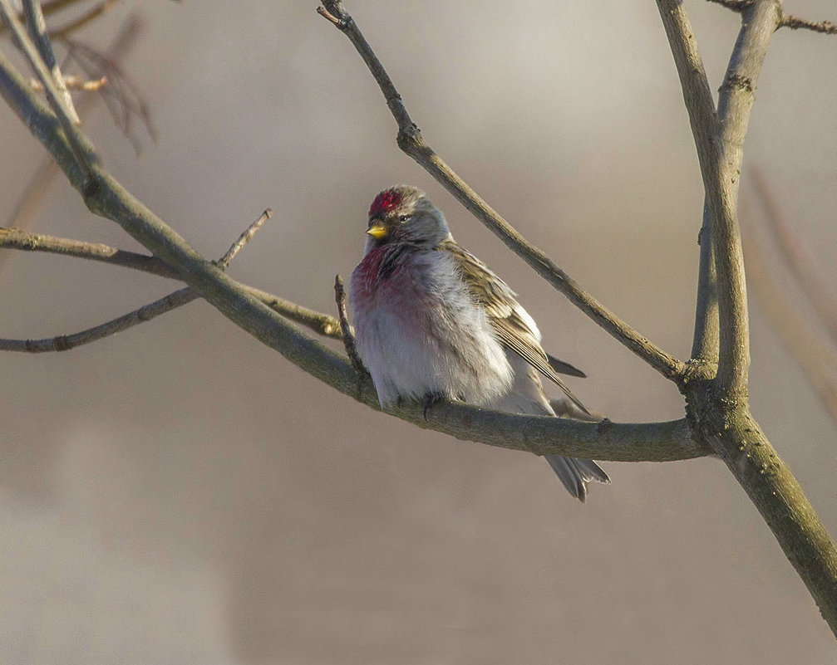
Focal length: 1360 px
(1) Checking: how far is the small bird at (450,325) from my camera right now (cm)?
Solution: 42.9 centimetres
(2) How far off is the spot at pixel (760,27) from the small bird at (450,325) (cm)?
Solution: 13.4 centimetres
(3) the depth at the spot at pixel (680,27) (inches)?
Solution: 11.8 inches
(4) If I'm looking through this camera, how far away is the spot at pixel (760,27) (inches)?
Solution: 14.0 inches
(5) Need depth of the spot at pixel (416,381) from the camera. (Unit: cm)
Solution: 40.6 centimetres
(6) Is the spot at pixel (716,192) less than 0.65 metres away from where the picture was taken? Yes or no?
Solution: yes
